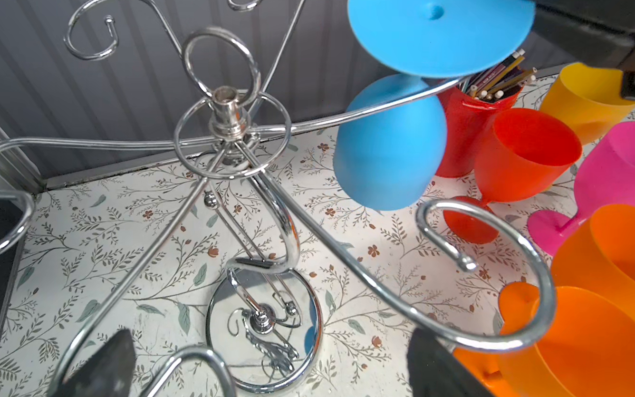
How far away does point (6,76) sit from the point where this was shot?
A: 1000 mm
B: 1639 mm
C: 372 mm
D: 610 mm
C
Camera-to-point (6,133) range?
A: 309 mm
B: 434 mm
B
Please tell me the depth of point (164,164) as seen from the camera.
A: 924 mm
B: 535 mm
B
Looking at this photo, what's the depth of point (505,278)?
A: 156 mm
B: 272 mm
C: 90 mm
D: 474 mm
D
